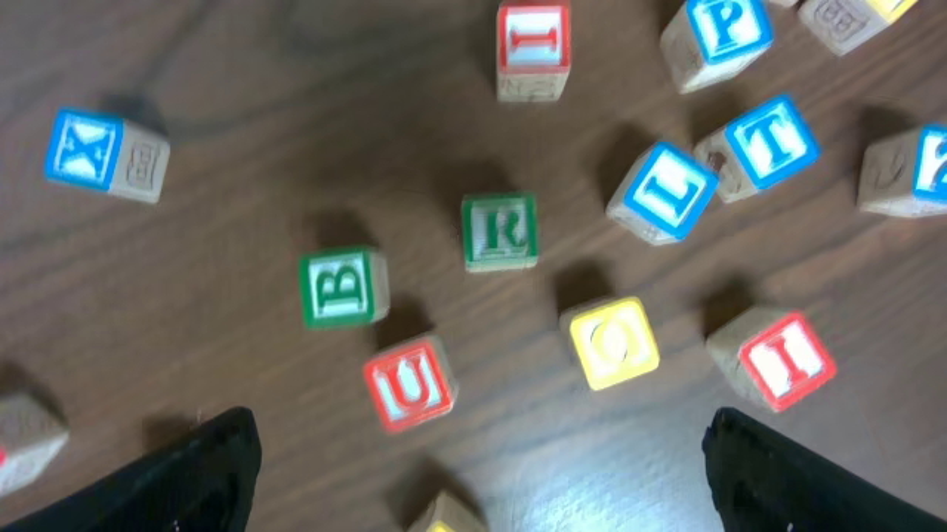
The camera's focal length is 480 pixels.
If the yellow-faced cube located at 607,325 slid straight away from the gripper, which way would it move across this image, right or left?
Answer: Right.
Nudging the white-faced cube located at 718,34 sideways with fingers on its left side in the camera's view: away from the gripper or toward the gripper?
Answer: Away from the gripper.
Does a band rising from the image's bottom edge touch the white-faced cube located at 718,34 before it touches the yellow-faced cube located at 607,325?
Answer: No.
